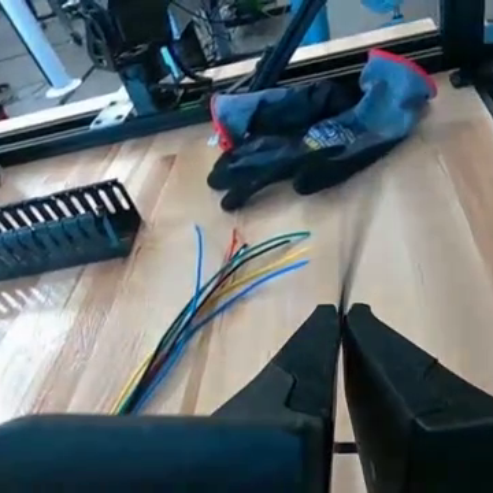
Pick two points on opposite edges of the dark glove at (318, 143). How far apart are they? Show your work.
True size ≈ 20.6 cm
Edges: (225, 209), (423, 71)
Size in pixels = √((423 - 225)² + (209 - 71)²) = 241 px
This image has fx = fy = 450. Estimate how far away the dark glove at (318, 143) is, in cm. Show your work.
Distance from the camera = focal length × true size / size in pixels = 450 × 20.6 / 241 = 38.5 cm
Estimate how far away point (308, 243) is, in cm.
33.4
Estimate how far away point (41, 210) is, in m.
0.394
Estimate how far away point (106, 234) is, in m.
0.365
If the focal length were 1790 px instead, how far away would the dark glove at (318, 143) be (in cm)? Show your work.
Distance from the camera = focal length × true size / size in pixels = 1790 × 20.6 / 241 = 153.0 cm
